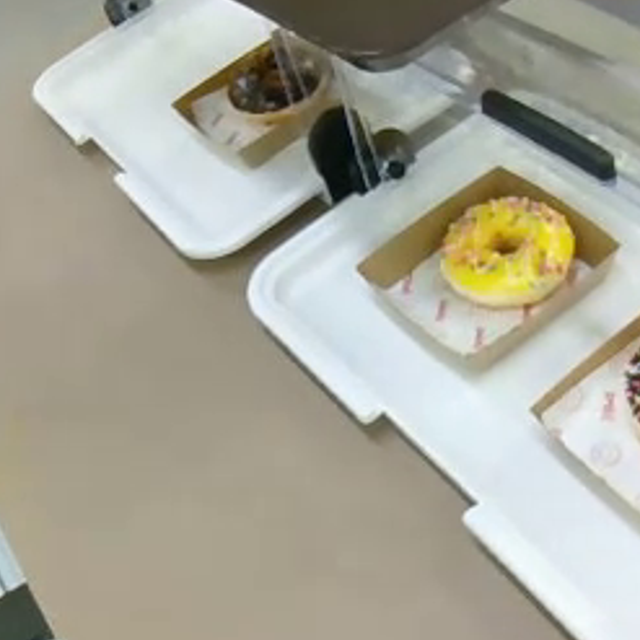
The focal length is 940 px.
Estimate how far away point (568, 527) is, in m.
0.530
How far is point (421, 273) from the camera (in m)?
0.673
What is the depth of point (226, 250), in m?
0.741
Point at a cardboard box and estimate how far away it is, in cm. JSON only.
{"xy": [478, 332], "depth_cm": 62.4}
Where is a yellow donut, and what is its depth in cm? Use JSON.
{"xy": [511, 247], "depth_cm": 64.4}
